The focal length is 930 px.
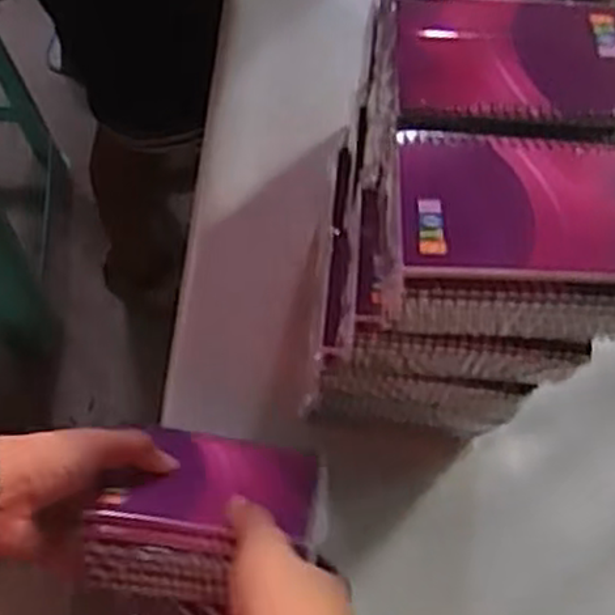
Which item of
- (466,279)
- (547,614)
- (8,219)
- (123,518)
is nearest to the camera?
(466,279)

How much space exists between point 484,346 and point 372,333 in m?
0.06

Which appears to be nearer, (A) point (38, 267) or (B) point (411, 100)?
(B) point (411, 100)

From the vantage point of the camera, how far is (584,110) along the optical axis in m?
0.51

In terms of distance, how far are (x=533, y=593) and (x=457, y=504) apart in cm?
8.0

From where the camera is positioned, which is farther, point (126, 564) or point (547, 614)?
point (547, 614)

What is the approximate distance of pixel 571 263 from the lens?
466 millimetres

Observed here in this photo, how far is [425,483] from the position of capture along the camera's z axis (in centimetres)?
68.9

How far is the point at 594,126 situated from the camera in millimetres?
505

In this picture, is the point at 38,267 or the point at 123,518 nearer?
the point at 123,518

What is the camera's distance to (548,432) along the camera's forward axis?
71.8cm

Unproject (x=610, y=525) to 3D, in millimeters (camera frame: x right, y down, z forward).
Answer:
(222, 160, 699)

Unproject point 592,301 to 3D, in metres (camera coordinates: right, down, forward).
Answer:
(0.142, -0.003, 0.476)

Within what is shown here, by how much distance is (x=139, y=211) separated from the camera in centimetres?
158.2

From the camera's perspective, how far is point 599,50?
52.0 centimetres

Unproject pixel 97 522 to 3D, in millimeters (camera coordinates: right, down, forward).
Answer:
(-119, 122, 520)

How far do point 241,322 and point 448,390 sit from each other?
0.50 meters

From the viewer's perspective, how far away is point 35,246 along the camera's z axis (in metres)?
1.51

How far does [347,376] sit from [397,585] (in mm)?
188

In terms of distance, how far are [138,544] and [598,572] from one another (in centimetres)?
34.9

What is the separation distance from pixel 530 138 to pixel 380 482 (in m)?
0.30

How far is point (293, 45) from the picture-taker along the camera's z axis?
2.873 ft

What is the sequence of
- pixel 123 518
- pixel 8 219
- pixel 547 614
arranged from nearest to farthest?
pixel 123 518
pixel 547 614
pixel 8 219
